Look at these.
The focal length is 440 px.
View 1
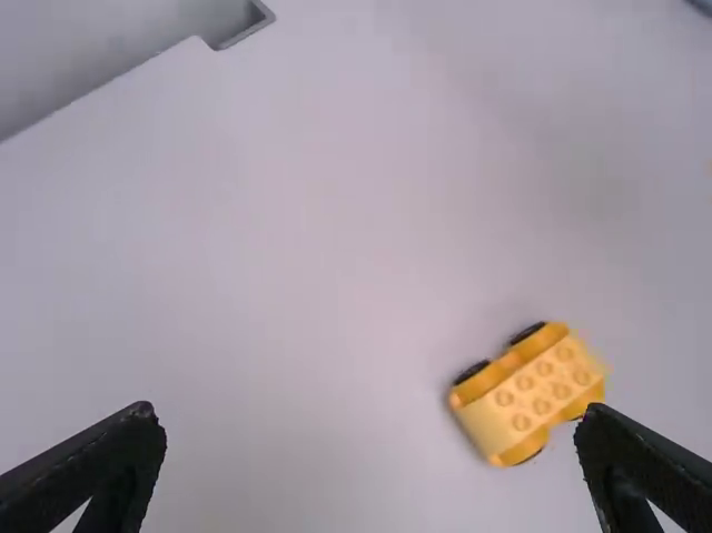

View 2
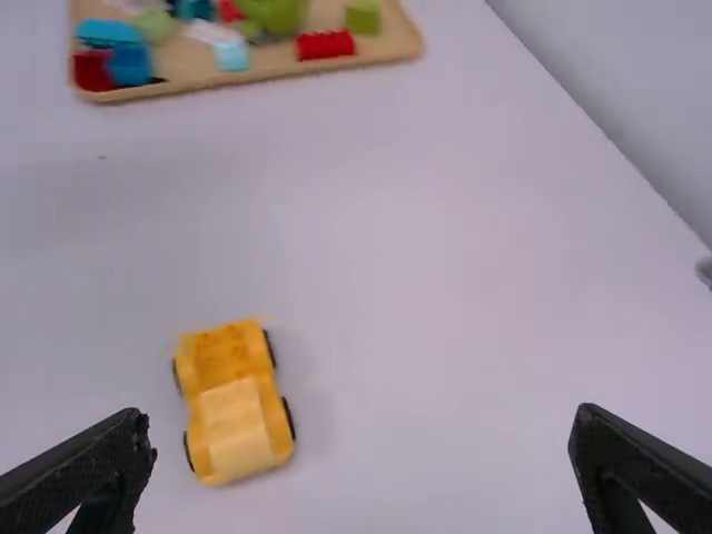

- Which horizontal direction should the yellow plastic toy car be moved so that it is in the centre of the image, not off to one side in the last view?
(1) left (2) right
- (2) right
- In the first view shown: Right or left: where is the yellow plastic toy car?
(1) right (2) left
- (1) right
